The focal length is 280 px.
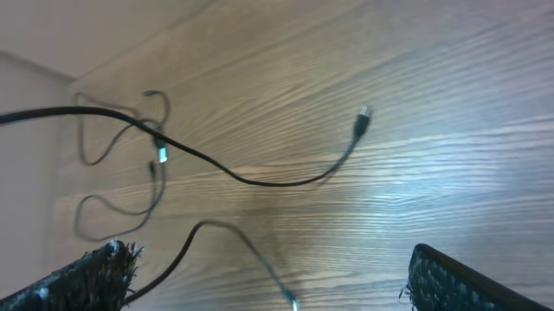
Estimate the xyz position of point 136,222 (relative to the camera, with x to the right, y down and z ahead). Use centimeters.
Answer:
(-30.3, 15.0, 61.2)

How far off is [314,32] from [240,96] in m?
0.170

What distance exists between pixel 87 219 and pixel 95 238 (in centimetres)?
6.5

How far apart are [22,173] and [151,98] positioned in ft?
1.629

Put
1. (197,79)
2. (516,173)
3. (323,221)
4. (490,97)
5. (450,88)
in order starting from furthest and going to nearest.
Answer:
1. (197,79)
2. (323,221)
3. (450,88)
4. (490,97)
5. (516,173)

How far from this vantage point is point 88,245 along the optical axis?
27.33 inches

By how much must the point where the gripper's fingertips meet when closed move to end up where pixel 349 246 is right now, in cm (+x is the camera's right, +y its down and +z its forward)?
(9.9, 8.8, 27.7)

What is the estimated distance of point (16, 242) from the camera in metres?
0.767

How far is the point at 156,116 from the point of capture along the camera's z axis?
641 mm

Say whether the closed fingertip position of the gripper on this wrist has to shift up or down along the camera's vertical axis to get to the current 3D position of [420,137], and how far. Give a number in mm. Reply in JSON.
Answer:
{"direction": "up", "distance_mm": 56}

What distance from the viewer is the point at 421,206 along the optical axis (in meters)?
0.336

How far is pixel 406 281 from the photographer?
33.1cm

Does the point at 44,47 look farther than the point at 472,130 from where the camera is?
Yes

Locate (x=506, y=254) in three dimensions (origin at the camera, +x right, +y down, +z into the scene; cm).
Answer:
(24.1, 10.4, 28.8)

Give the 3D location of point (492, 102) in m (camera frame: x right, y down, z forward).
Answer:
(0.249, -0.059, 0.316)

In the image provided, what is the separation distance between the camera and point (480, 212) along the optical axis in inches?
12.00

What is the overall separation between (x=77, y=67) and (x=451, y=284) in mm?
1037

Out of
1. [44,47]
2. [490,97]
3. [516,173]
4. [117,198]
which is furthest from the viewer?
[44,47]

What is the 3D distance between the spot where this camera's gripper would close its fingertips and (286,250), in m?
0.341

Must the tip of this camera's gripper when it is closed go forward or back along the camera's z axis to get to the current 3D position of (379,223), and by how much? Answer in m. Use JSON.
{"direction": "forward", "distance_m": 0.262}

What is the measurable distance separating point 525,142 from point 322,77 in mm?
261

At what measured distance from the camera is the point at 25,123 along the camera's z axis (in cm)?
82.5

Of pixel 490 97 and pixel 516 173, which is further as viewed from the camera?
pixel 490 97

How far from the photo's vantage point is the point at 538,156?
0.945ft

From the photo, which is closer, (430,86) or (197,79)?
(430,86)

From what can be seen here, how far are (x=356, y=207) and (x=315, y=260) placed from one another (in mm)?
95

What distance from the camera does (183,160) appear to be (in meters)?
0.568
